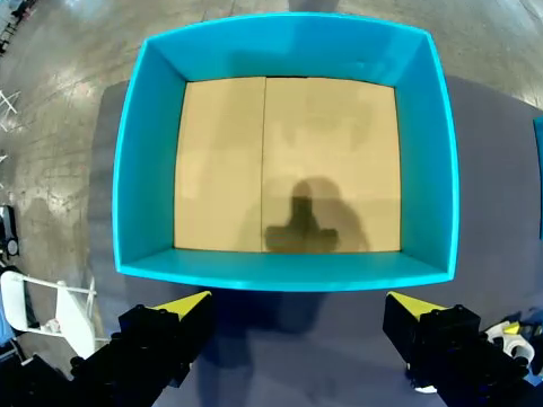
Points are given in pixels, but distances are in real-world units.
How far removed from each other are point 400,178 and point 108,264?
55.5 cm

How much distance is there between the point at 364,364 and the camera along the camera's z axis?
0.326 m

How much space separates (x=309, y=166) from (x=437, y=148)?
0.180m

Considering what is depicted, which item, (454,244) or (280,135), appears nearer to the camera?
(454,244)

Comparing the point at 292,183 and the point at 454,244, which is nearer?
the point at 454,244

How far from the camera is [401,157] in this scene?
32.0cm

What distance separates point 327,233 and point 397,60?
0.900 feet

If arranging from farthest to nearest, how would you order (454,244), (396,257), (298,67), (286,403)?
(286,403), (298,67), (396,257), (454,244)

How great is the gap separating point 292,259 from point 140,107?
0.282 m

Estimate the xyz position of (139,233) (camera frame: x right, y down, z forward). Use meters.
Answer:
(-0.170, 0.038, 0.270)

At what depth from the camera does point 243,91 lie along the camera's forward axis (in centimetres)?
35.3

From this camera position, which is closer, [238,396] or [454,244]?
[454,244]

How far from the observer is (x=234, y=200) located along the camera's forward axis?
0.352 m

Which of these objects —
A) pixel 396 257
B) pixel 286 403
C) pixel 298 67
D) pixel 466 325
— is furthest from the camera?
pixel 286 403

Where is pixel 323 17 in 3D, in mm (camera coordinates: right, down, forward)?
(51, -214, 207)

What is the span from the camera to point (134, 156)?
0.855 ft

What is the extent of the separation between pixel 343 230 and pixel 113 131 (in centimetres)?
47.4

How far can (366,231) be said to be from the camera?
32.9 centimetres

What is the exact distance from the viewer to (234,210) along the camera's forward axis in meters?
0.352

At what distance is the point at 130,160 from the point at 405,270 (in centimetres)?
34.3

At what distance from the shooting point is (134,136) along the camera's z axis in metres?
0.256

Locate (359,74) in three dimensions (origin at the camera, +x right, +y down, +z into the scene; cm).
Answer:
(13.1, -20.2, 31.4)

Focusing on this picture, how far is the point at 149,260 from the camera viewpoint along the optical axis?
10.51 inches
